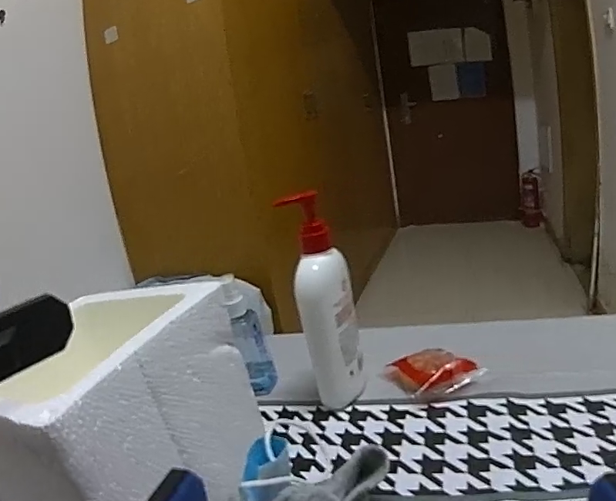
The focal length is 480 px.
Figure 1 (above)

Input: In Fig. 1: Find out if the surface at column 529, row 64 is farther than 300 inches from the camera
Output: No
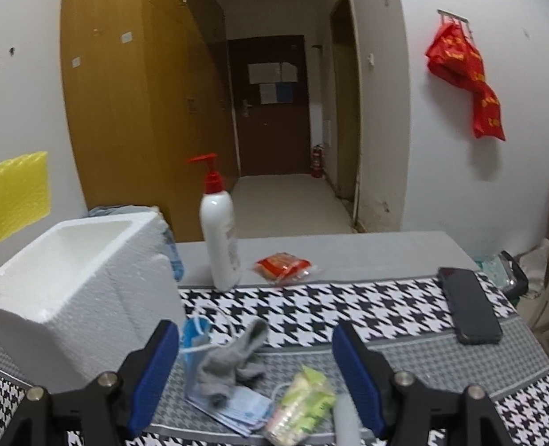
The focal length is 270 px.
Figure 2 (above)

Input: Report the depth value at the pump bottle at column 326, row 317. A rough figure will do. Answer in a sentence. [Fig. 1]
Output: Measured from the camera, the pump bottle at column 326, row 317 is 16 inches away.
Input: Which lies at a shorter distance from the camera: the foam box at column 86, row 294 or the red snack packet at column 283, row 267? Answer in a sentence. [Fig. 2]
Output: From the camera's viewpoint, the closer of the foam box at column 86, row 294 and the red snack packet at column 283, row 267 is the foam box.
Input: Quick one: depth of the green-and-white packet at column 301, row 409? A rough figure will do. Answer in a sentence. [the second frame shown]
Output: Seen from the camera, the green-and-white packet at column 301, row 409 lies at a depth of 8 inches.
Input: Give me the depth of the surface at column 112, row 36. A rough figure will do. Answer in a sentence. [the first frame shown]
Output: The surface at column 112, row 36 has a depth from the camera of 60 inches.
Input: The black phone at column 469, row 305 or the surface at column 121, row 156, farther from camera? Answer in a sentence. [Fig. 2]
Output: For the black phone at column 469, row 305 versus the surface at column 121, row 156, the deeper object is the surface at column 121, row 156.
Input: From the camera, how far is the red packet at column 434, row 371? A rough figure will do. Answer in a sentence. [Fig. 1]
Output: The photo places the red packet at column 434, row 371 at a depth of 16 inches.
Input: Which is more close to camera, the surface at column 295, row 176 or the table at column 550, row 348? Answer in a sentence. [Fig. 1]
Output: Measured from the camera, the closer of the surface at column 295, row 176 and the table at column 550, row 348 is the table at column 550, row 348.
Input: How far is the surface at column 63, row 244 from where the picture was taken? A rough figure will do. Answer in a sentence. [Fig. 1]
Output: Relative to the camera, the surface at column 63, row 244 sits at a depth of 58 inches.
